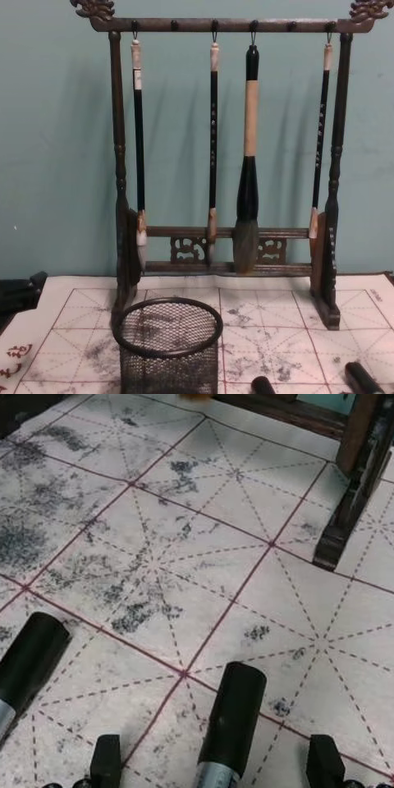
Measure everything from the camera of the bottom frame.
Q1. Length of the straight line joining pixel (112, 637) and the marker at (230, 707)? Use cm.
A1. 7.4

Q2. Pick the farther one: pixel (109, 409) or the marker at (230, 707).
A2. pixel (109, 409)

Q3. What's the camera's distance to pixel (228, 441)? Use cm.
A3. 34.2

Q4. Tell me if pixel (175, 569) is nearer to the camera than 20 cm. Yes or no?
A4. no

